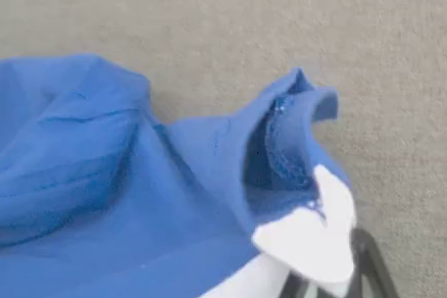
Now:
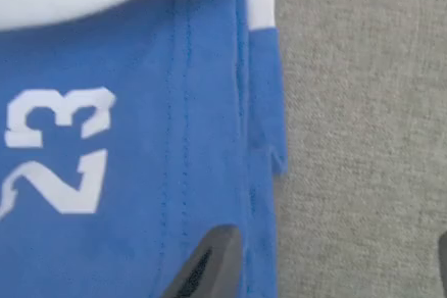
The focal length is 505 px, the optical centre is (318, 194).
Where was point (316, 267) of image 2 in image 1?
[413, 145]
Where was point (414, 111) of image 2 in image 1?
out of view
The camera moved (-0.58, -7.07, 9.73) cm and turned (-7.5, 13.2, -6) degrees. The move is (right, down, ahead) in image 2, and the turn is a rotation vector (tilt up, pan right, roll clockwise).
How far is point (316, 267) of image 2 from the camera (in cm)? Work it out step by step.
In image 1: (413, 145)
Lens distortion: small
With the camera's turn undone = (413, 145) rotated by (7.5, -13.2, 6) degrees = (304, 83)
Shift in y = 83 - 267 = -184 px
Pixels from centre = 83 - 194 = -111 px
Depth = (focal length * move down - pixels from centre * move ahead) / shift = (505 * (-7.07) - (-111) * 9.73) / (-184) = (-3570.35 - (-1080.03)) / (-184) = -2490.32 / (-184) = 13.5 cm
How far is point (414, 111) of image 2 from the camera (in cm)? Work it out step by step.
In image 1: out of view, so can't triangulate
Depth ≈ 14.7 cm
